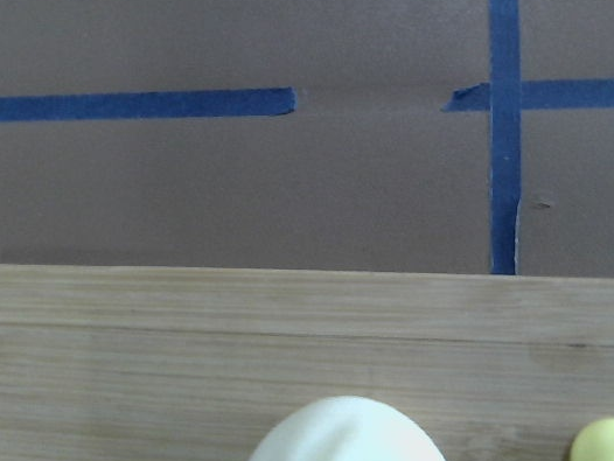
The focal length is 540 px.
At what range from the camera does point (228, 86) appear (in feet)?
0.641

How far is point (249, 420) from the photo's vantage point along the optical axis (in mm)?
165

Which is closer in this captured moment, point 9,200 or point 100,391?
point 100,391

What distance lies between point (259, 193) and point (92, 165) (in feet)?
0.211

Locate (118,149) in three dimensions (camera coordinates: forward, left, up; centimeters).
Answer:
(20.0, 6.9, 3.0)

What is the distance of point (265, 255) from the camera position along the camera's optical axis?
0.612 ft

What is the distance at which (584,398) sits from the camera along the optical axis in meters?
0.151

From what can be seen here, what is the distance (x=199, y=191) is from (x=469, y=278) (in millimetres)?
97

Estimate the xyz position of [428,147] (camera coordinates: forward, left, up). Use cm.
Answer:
(18.2, -4.1, 2.8)

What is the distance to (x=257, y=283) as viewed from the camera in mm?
170

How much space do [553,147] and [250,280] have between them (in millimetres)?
108

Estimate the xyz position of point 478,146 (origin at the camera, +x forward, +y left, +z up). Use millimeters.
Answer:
(179, -57, 28)

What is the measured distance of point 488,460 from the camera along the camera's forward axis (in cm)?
15.3

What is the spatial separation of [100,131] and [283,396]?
11.7cm

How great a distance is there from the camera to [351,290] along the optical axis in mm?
165

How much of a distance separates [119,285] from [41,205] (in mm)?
53

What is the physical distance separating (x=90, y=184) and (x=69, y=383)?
70mm

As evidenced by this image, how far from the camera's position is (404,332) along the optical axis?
0.161 metres

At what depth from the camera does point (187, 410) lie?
169mm

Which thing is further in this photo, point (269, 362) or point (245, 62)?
point (245, 62)
